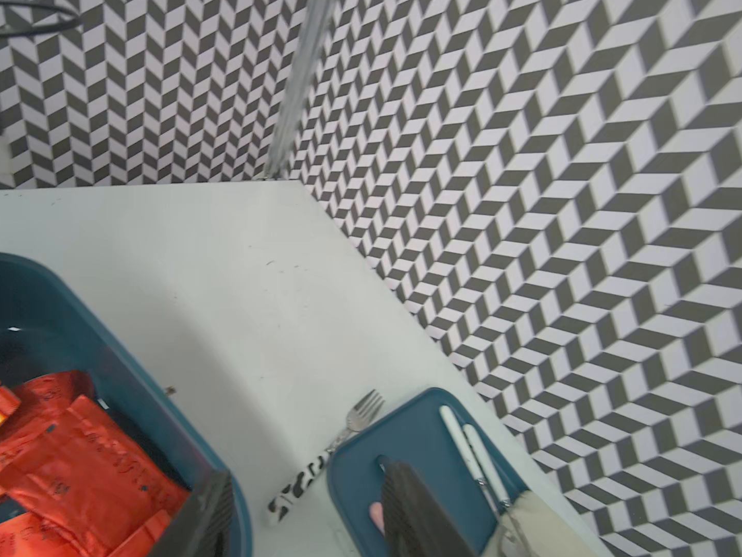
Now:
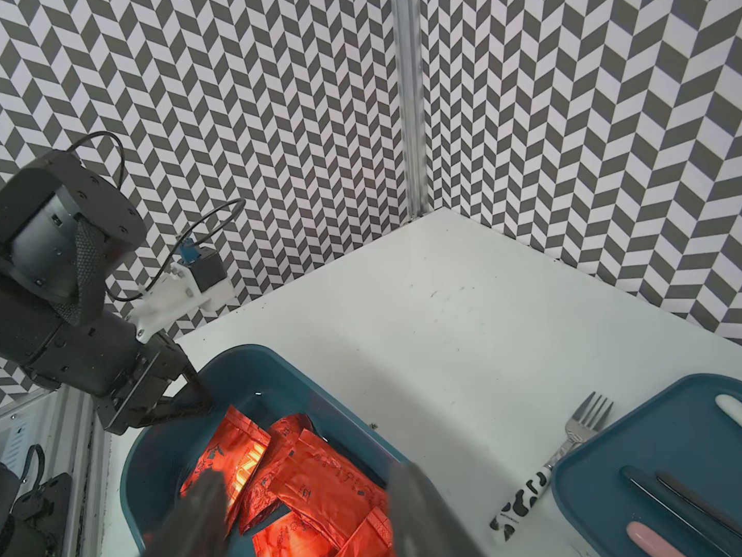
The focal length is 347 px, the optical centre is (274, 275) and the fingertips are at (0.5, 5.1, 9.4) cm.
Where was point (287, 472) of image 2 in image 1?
[35, 456]
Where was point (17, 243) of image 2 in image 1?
out of view
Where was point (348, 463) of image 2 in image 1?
[136, 448]
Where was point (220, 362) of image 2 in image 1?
out of view
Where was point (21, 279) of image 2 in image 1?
out of view
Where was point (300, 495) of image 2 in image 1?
[50, 492]
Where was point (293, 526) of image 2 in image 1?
[26, 533]
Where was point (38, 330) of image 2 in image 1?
out of view
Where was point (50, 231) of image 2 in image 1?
out of view
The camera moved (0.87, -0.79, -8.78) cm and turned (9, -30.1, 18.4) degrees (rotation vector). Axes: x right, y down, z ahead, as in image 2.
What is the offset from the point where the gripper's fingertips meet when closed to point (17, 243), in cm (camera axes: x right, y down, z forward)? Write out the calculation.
Match in image 1: out of view, so can't triangulate
Estimated depth: about 19.3 cm
Right of the camera = (x - centre x) * depth / focal length = (17 - 274) * 19.3 / 347 = -14.3 cm
Down from the camera = (y - centre y) * depth / focal length = (243 - 275) * 19.3 / 347 = -1.8 cm
Offset = (right, down, depth) - fingertips = (-14.3, -1.8, 19.3) - (0.5, 5.1, 9.4) = (-14.8, -6.9, 9.9) cm
Is that point where the fingertips would close? no
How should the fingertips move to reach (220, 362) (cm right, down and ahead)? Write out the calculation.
Match in image 1: out of view, so can't triangulate
Estimated depth: about 34.1 cm
Right of the camera: about -5.4 cm
Down from the camera: about 8.0 cm
Offset = (right, down, depth) - fingertips = (-5.4, 8.0, 34.1) - (0.5, 5.1, 9.4) = (-5.9, 2.9, 24.7) cm
Is that point where the fingertips would close? no
